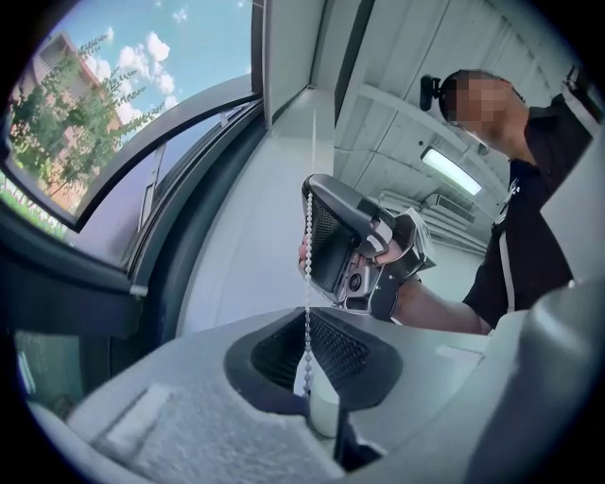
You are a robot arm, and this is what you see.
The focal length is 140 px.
The depth of the spot at pixel (192, 202) is 226 millimetres.
The vector from the spot at pixel (259, 146) to the spot at pixel (296, 215) has a length of 268 millimetres.
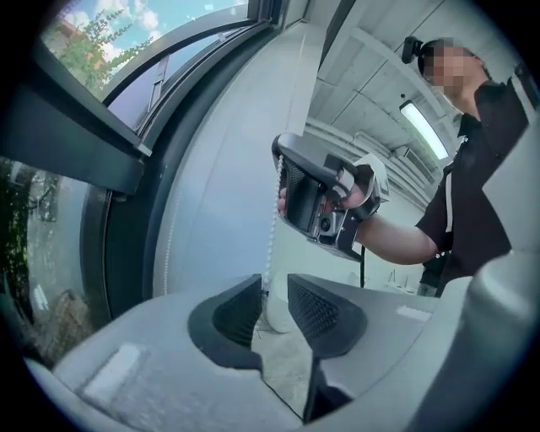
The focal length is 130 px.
The depth of the spot at pixel (329, 154) is 127 millimetres.
The vector from the spot at pixel (165, 130) to the spot at pixel (308, 215) has a length of 317 millimetres.
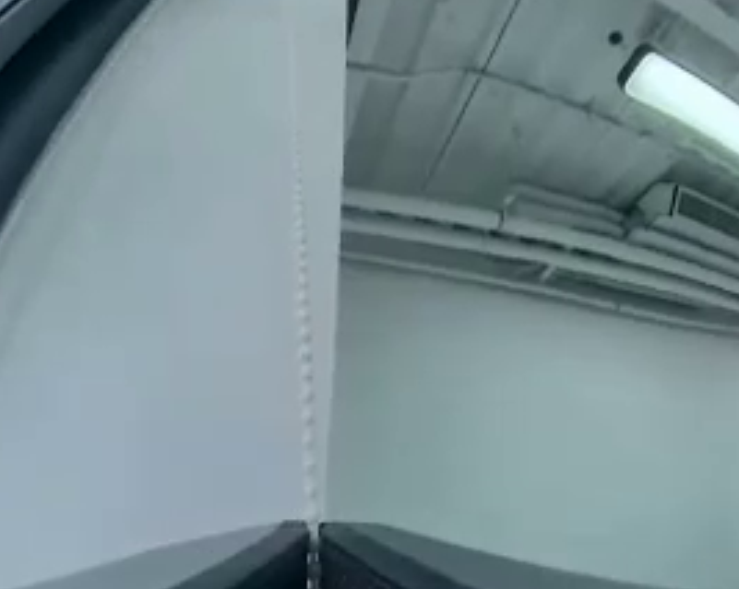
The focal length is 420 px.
The depth of the spot at pixel (372, 247) is 2153 millimetres.
The vector from the spot at pixel (596, 297) to the spot at pixel (502, 214) has a length of 993 millimetres.
